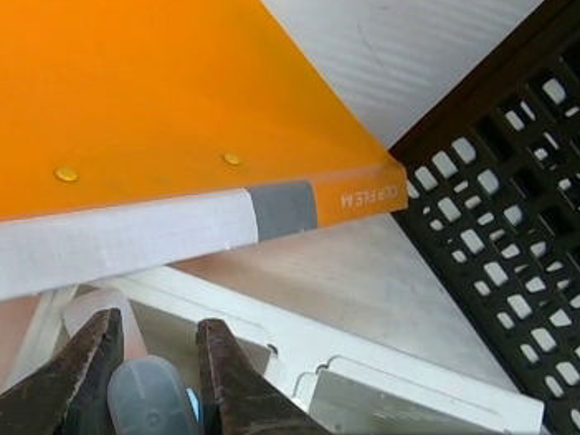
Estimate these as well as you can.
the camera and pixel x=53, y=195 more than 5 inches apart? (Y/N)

Y

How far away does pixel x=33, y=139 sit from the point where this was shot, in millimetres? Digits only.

236

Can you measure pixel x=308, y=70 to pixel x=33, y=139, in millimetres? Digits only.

200

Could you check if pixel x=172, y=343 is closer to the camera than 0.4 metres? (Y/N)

Y

